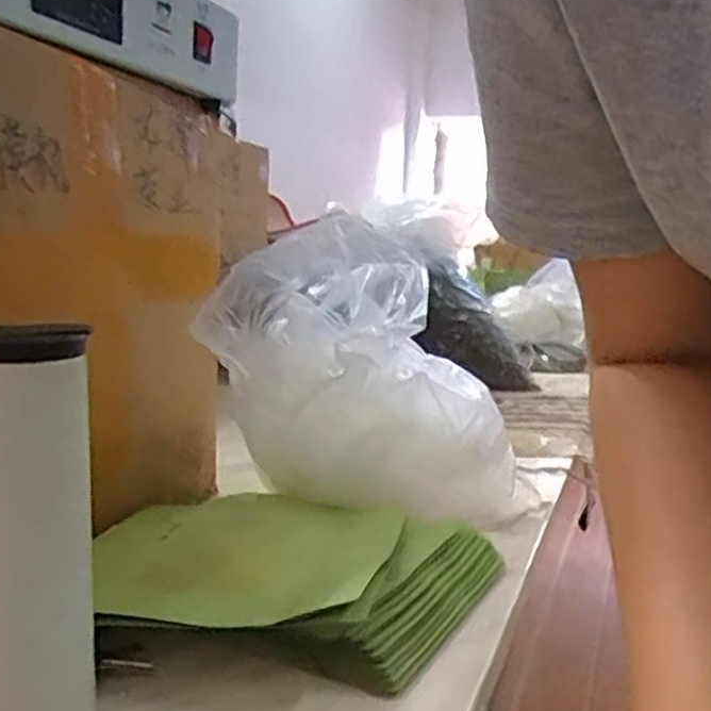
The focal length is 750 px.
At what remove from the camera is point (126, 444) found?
0.64m

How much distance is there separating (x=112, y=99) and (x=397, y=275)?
273 millimetres

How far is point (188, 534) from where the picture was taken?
1.968 ft

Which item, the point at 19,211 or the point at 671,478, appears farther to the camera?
the point at 19,211

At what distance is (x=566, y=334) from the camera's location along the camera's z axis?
1.75 m

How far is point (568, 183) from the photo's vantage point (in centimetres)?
29.1

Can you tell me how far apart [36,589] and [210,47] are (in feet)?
1.68

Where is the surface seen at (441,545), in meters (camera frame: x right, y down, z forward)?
(0.068, 0.152, 0.597)

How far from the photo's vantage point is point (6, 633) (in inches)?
15.07

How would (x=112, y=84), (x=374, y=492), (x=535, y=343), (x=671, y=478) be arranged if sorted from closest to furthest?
(x=671, y=478)
(x=112, y=84)
(x=374, y=492)
(x=535, y=343)

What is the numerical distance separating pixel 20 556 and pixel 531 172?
307 mm

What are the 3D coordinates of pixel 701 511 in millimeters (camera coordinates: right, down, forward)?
(135, 61, 290)

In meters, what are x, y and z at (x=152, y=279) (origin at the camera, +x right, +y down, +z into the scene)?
(-0.182, -0.068, 0.684)

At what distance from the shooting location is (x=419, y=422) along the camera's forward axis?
64.5 centimetres

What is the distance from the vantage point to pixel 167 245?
68.9 centimetres

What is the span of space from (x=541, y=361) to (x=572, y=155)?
1499 mm

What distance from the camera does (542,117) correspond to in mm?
279

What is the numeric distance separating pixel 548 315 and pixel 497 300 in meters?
0.13

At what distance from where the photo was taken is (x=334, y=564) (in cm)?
52.7

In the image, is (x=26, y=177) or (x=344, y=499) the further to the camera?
(x=344, y=499)

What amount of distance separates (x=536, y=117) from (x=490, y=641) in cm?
37.7

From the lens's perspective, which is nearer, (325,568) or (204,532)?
(325,568)

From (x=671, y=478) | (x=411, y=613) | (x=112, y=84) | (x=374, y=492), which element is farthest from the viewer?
(x=374, y=492)
